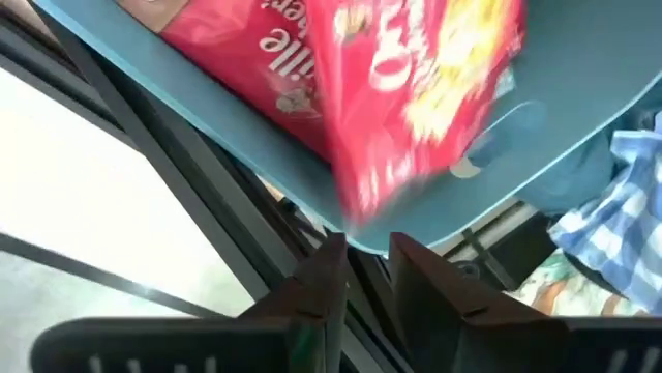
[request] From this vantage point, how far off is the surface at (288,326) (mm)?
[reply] 34 mm
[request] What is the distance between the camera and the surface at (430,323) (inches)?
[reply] 2.8 in
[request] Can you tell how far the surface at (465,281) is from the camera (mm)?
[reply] 70 mm
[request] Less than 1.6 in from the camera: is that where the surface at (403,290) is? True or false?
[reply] false
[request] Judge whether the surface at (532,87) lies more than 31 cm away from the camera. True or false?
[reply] false
